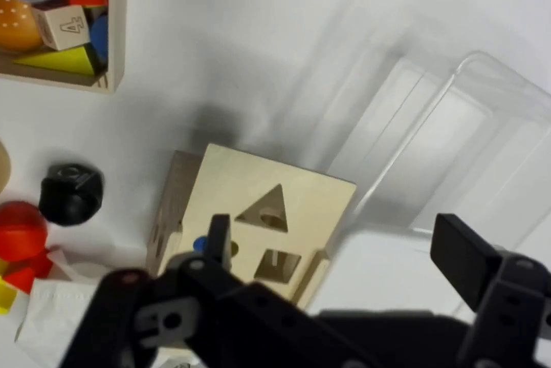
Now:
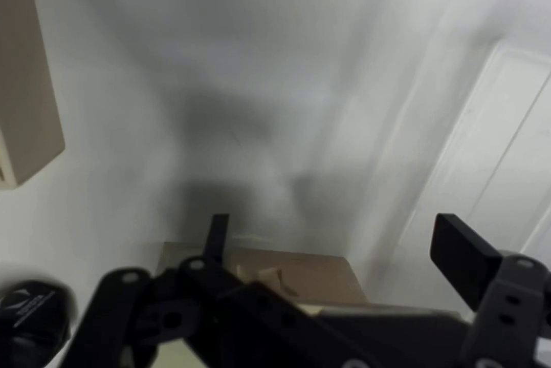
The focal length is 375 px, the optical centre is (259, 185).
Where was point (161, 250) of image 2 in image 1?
[172, 157]
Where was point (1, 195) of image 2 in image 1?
[71, 98]
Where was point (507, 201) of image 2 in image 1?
[394, 157]
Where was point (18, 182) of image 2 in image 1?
[114, 91]
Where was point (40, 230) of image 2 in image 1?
[92, 128]
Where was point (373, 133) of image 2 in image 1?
[322, 99]
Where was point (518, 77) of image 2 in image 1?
[410, 80]
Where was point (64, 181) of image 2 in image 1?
[117, 96]
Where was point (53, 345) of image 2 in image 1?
[95, 206]
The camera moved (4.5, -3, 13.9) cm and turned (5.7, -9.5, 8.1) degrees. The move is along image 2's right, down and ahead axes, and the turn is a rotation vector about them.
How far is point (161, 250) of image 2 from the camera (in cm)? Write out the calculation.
Same point in image 1: (172, 157)
Lens distortion: small
Corrected for the turn = (172, 157) rotated by (-5.7, 9.5, -8.1) degrees = (235, 202)
Parallax in x = 235 - 161 = 74 px
Pixels from centre = 235 - 259 = -24 px
Depth = (focal length × move right - pixels from centre × move ahead) / parallax = (375 × 4.5 - (-24) × 13.9) / 74 = (1687.5 - (-333.6)) / 74 = 2021.1 / 74 = 27.3 cm
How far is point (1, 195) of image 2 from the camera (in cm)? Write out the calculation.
Same point in image 1: (71, 98)
Lens distortion: small
Corrected for the turn = (71, 98) rotated by (-5.7, 9.5, -8.1) degrees = (139, 162)
Parallax in x = 139 - 1 = 138 px
Pixels from centre = 139 - 259 = -120 px
Depth = (focal length × move right - pixels from centre × move ahead) / parallax = (375 × 4.5 - (-120) × 13.9) / 138 = (1687.5 - (-1668)) / 138 = 3355.5 / 138 = 24.3 cm
